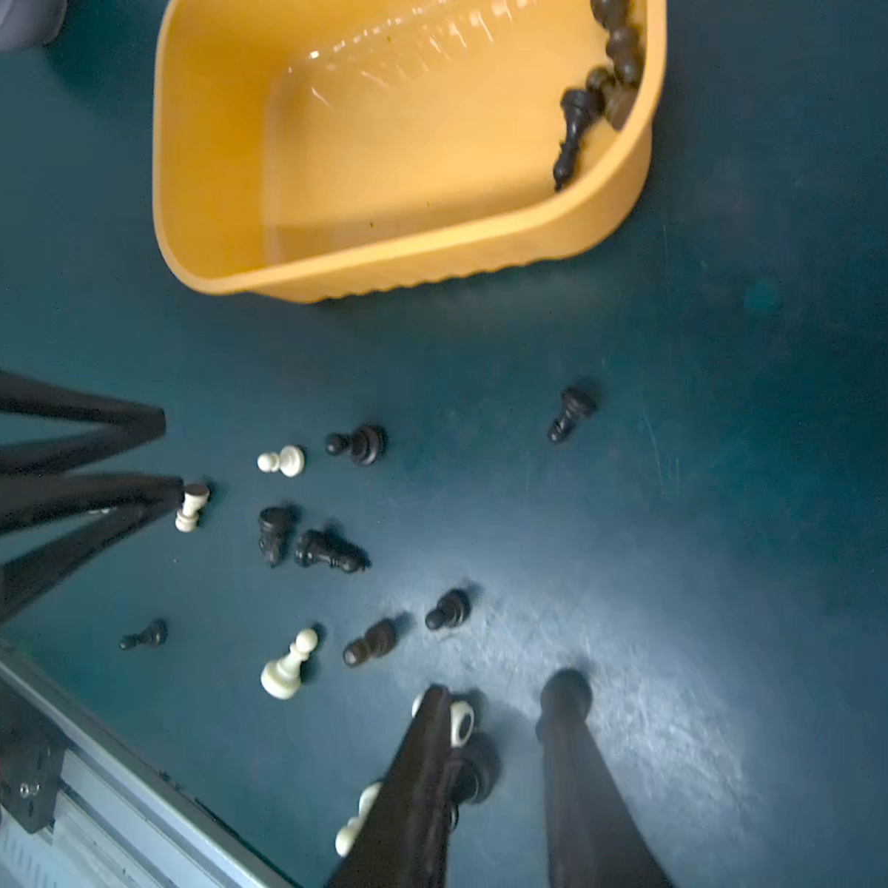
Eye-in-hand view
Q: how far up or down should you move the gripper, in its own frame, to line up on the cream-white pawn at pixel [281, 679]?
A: 14.6 centimetres down
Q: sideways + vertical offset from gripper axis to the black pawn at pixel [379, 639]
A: 5.3 centimetres left / 11.4 centimetres down
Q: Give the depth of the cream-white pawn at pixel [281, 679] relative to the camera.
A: 27.3 centimetres
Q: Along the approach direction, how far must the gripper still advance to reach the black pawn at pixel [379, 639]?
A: 12.3 centimetres
